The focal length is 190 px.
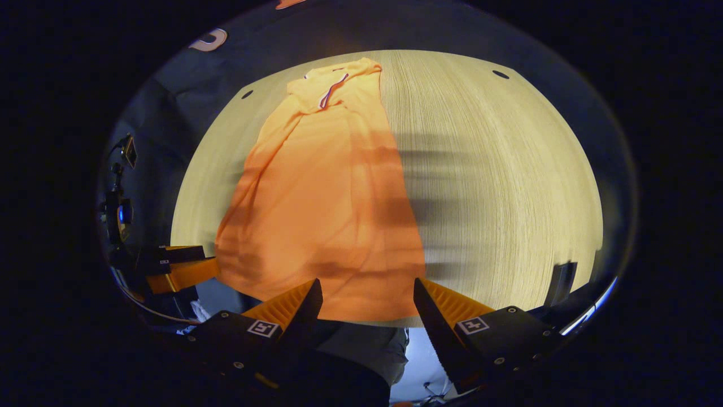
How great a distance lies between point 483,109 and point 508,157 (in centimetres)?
11.8

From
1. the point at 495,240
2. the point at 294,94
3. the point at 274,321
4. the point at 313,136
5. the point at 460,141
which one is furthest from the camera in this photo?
the point at 294,94

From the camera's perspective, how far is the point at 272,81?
418 mm

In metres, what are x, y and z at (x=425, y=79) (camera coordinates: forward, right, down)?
(0.273, 0.133, -0.307)

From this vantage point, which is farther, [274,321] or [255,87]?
[255,87]

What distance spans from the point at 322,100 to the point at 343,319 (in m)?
0.395

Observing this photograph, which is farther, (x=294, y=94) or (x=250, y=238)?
(x=294, y=94)

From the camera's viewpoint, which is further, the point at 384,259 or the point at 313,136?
the point at 313,136

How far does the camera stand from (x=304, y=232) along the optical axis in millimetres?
215

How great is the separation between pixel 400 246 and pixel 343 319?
0.123 m

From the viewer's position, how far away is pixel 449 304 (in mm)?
94

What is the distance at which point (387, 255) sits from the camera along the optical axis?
0.626 ft

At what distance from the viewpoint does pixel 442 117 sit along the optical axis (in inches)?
9.12

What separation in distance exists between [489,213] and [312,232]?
21.8cm

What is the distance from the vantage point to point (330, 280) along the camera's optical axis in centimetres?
19.3

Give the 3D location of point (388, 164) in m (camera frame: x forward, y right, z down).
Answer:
(0.218, 0.032, -0.062)

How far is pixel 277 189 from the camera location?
24.0 centimetres

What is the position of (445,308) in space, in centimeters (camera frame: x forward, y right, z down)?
(9.0, 5.3, 7.2)

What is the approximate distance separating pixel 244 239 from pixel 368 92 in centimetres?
35.5

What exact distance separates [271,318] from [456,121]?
13.24 inches

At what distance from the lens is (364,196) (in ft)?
0.700

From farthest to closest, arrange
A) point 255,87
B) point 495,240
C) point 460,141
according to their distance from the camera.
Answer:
point 255,87, point 460,141, point 495,240

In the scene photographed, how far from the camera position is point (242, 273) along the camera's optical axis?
21.4 cm
